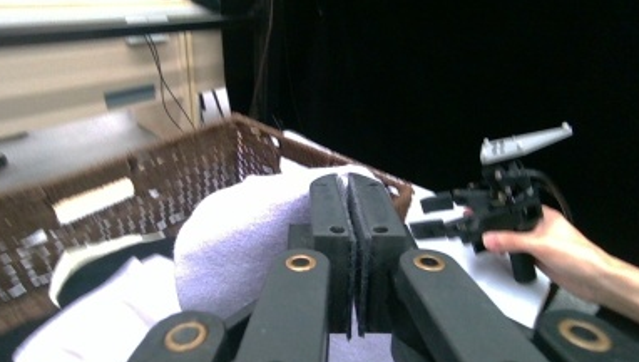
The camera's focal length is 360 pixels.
The distance between the camera and the spot at <636, 136> comes out to 0.936 meters.
The distance between the camera and the sock seen at <238, 227> comes out to 0.123 meters.
The distance between the camera and the spot at <487, 81> comes out to 1.170 meters.
The distance between the camera and the spot at <589, 25> comes out to 0.931 meters.
The distance between the camera and the spot at <17, 270> comes out to 0.326 meters.
The distance between the camera and the spot at <218, 94> comes out to 1.959 meters.
Of the two, the spot at <226, 156> and the spot at <40, 176>, the one nearest the camera is the spot at <226, 156>.
distance from the spot at <40, 176> to the sock seen at <238, 227> is roughly 1.915 meters
